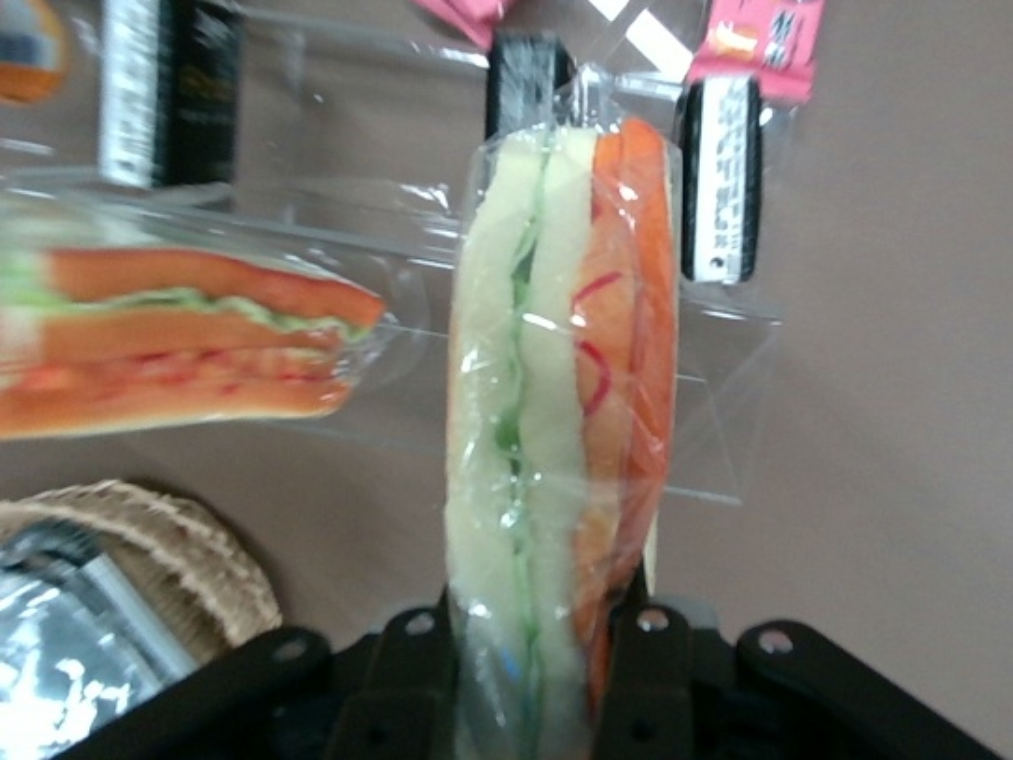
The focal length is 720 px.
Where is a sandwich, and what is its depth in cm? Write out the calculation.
Pixel: (556, 426)
Edges: (448, 411), (672, 418)
Apparent span = √((672 - 448)² + (418 - 411)²) = 224 px
True span ≈ 4.1 cm
Distance = focal length · true span / apparent span = 720 · 4.1 / 224 = 13.2 cm
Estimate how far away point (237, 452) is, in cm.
43.9
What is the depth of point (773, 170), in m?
0.397
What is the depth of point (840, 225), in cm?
40.2
